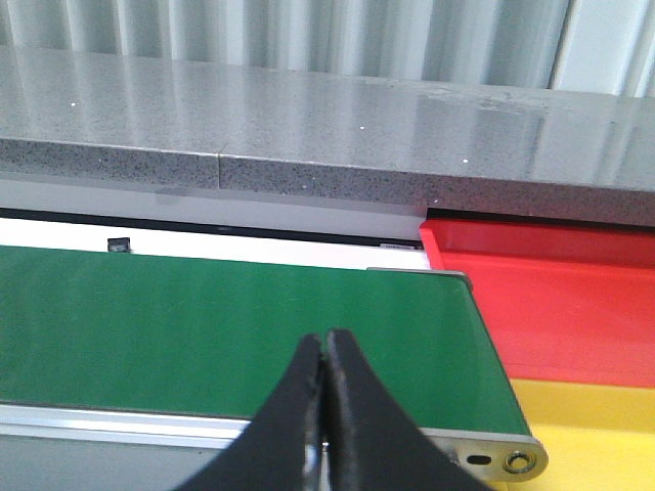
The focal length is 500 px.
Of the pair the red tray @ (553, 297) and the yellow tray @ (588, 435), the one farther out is the red tray.
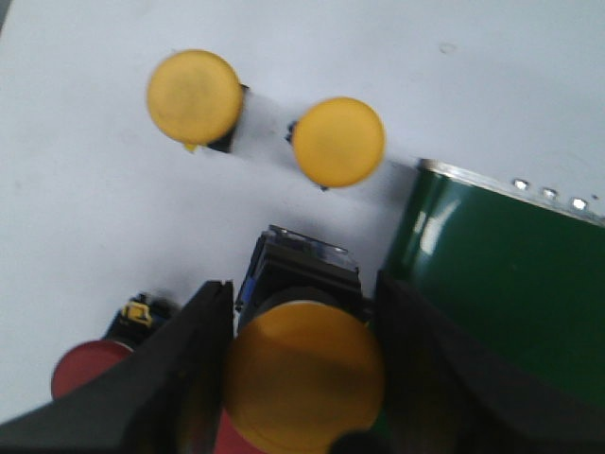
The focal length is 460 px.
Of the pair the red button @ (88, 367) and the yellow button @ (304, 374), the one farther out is the red button.
